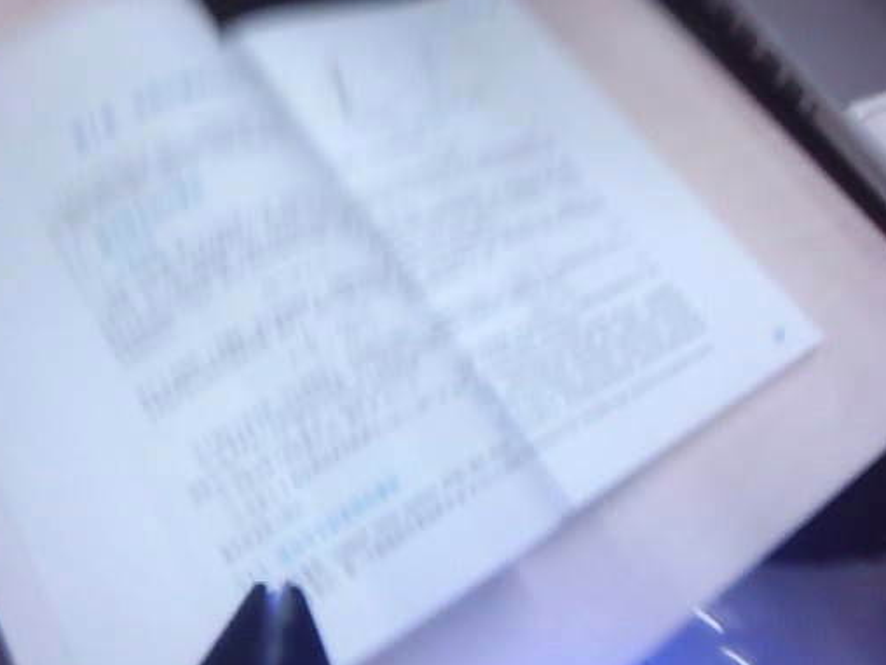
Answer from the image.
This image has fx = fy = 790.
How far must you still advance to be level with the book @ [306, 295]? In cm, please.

17 centimeters

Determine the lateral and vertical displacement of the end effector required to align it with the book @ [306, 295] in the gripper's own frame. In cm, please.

1 centimeter left and 5 centimeters down

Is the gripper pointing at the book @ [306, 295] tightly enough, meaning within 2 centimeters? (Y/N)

N

